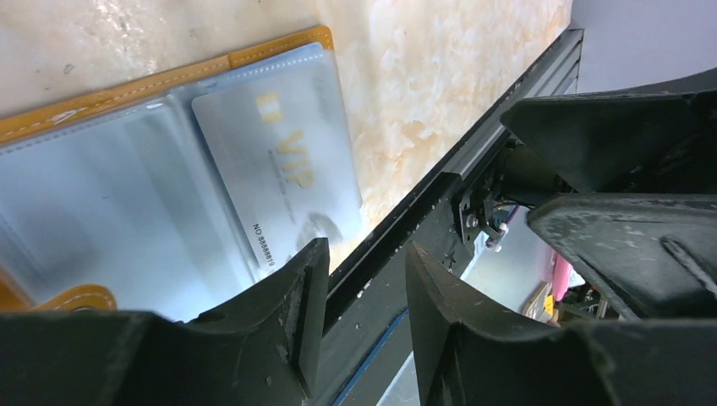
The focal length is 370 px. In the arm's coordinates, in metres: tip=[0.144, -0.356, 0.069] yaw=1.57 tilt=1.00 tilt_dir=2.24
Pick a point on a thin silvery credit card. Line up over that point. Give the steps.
Thin silvery credit card: pixel (272, 120)
Where the gripper would land: (289, 223)
Error right in the picture ≈ -0.007 m
Error up in the picture ≈ 0.050 m
Picture right, in the arm's axes = (cos(yaw), sin(yaw)) = (cos(1.57), sin(1.57)) = (0.001, 1.000)
Picture up, in the arm's axes = (-sin(yaw), cos(yaw)) = (-1.000, 0.001)
Move = error right * picture right + error up * picture up = -0.007 * (0.001, 1.000) + 0.050 * (-1.000, 0.001) = (-0.050, -0.007) m
Target = tip + move = (0.144, -0.356) + (-0.050, -0.007) = (0.094, -0.363) m
Distance to move = sqrt((-0.050)^2 + (-0.007)^2) = 0.050 m
Already lined up (within 0.02 m)? 0.050 >= 0.02, so no
